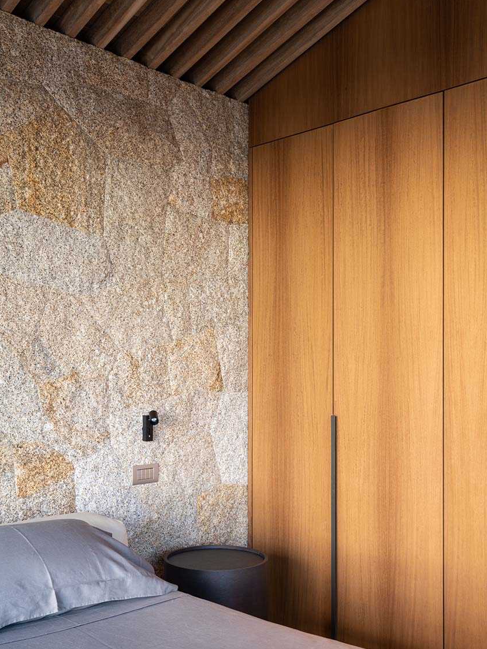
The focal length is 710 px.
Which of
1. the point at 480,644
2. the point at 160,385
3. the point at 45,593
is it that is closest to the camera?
the point at 45,593

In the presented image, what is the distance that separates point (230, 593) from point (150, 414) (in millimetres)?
765

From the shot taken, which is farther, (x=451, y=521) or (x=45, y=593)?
(x=451, y=521)

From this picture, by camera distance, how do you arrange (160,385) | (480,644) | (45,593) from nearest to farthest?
(45,593) < (480,644) < (160,385)

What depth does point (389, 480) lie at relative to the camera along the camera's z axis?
278 centimetres

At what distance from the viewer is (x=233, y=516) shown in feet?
10.8

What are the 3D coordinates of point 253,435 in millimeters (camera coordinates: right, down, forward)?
(46, 521, 3340)

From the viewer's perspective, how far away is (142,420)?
9.68ft

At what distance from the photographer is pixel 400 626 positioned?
2.72 meters

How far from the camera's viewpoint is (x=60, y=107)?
273cm

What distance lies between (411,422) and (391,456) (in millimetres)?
164

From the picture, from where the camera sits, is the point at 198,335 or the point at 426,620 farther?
the point at 198,335

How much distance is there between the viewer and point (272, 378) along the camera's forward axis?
3264 mm

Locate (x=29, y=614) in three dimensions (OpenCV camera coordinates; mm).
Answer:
(-579, 782, 1916)

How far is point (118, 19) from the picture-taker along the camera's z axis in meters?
2.69

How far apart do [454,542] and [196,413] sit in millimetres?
1208

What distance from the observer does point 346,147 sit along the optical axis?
2981mm

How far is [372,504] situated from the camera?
2833mm

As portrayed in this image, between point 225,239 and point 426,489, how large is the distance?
4.70 ft

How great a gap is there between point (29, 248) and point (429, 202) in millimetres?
1508

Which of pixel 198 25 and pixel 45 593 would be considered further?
pixel 198 25

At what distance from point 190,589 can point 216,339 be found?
3.58 ft

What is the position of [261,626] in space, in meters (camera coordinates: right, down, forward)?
(0.05, 0.85, 1.99)
